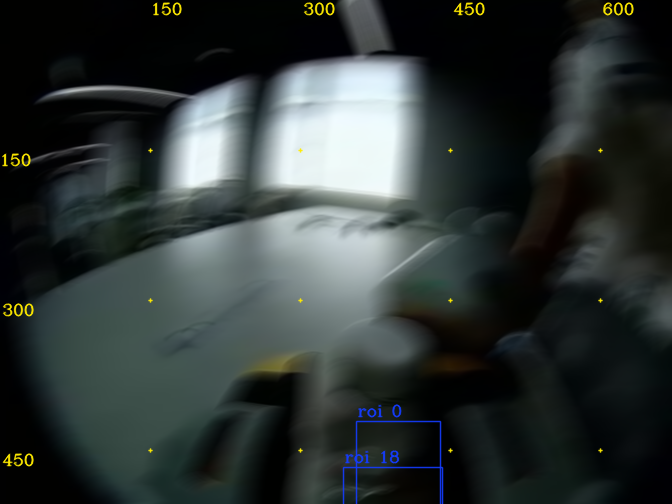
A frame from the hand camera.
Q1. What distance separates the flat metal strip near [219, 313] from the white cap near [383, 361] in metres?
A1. ~0.39 meters

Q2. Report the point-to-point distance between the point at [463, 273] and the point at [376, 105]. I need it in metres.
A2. ~2.69 meters

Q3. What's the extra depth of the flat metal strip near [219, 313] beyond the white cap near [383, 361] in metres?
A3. ~0.31 meters

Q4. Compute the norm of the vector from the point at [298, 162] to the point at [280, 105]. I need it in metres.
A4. ~0.94 meters

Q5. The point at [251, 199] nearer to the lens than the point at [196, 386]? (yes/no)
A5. no

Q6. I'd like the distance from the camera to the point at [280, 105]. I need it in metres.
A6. ~2.55 meters

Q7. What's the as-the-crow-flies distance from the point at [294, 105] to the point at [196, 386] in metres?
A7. ~3.11 meters

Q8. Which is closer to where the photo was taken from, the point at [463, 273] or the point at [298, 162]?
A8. the point at [463, 273]

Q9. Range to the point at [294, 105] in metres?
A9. ~2.48 meters

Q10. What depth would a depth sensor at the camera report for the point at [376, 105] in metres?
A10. ~2.16 meters

